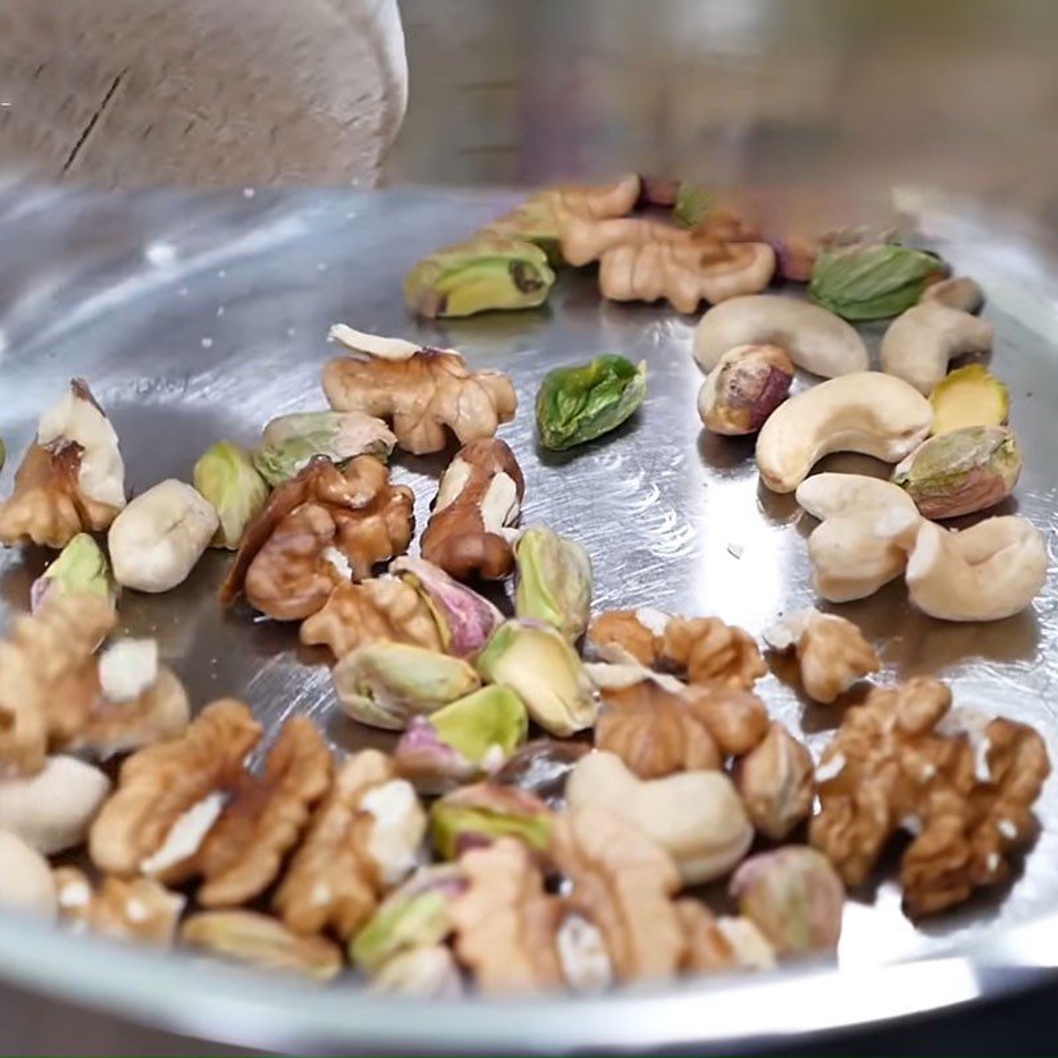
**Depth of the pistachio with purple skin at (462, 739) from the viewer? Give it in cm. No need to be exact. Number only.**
31

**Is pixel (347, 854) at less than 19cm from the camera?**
Nope

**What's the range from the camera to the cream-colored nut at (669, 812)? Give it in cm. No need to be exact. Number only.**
29

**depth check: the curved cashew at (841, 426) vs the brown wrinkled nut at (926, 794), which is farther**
curved cashew

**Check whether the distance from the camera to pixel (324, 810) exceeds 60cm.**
Nope

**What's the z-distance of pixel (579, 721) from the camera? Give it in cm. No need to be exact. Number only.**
32

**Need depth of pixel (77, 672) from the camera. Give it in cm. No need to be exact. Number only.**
31

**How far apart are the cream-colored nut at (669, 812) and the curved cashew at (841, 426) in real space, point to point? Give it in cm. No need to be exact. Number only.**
9

